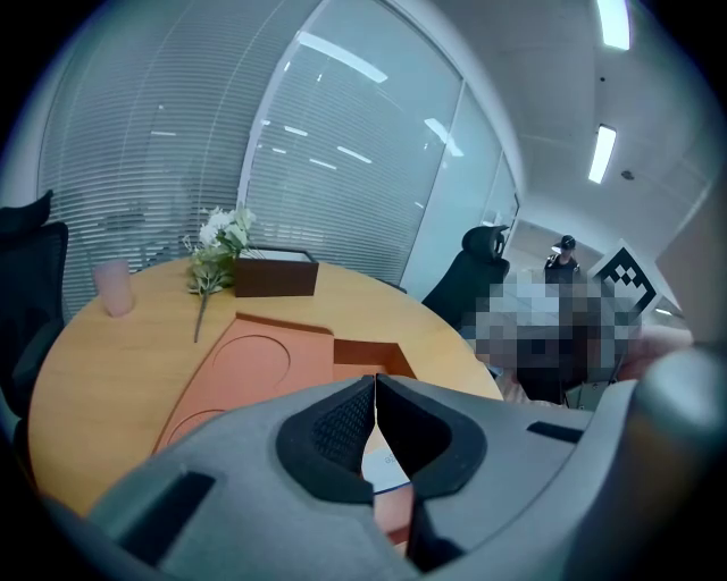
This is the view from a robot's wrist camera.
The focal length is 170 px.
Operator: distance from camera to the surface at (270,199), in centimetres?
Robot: Roughly 60.5 cm.
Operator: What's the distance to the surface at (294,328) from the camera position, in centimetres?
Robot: Roughly 21.5 cm.
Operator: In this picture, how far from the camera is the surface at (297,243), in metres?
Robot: Roughly 0.759 m.
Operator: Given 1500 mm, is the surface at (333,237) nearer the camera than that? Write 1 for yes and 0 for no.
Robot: 1
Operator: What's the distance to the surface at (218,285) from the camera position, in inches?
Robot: Roughly 13.2 in.
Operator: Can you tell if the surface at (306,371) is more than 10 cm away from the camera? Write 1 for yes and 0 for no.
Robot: 1
